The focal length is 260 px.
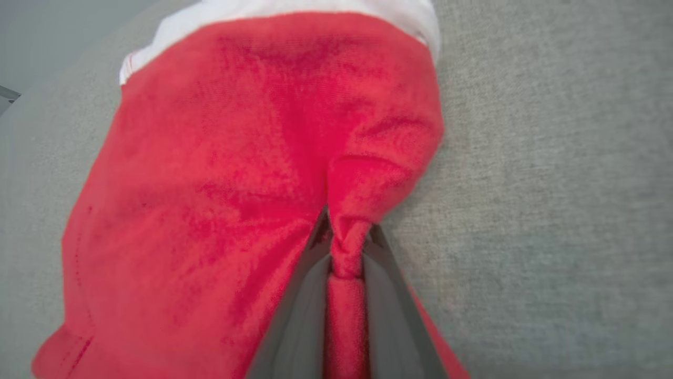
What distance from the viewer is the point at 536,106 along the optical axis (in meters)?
0.088

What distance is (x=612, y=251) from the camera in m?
0.073

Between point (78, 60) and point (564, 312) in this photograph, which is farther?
point (78, 60)

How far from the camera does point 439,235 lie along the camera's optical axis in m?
0.089

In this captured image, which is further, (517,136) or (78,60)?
(78,60)

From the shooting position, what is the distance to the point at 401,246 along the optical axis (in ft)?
0.303

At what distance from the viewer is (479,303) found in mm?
81

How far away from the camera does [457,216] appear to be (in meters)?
0.089

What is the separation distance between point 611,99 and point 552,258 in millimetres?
57

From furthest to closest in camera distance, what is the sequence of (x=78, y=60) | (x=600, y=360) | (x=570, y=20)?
(x=78, y=60) → (x=570, y=20) → (x=600, y=360)

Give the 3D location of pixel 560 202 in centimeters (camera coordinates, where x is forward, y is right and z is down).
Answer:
(8.0, 7.1, 0.4)

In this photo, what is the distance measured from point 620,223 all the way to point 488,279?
0.042m

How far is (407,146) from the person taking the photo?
8.4 centimetres

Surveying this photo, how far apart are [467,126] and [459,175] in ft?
0.063

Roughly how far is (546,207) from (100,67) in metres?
0.319

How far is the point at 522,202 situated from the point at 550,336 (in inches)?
1.59

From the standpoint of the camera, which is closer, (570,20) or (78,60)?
(570,20)

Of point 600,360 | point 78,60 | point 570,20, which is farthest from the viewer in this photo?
point 78,60

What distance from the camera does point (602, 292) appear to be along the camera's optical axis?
0.072m

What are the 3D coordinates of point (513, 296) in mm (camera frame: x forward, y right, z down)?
(79, 55, 33)

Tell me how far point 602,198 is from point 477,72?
59mm

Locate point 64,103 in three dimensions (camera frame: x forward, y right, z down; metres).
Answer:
(0.218, -0.241, -0.075)

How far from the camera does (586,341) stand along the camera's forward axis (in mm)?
71
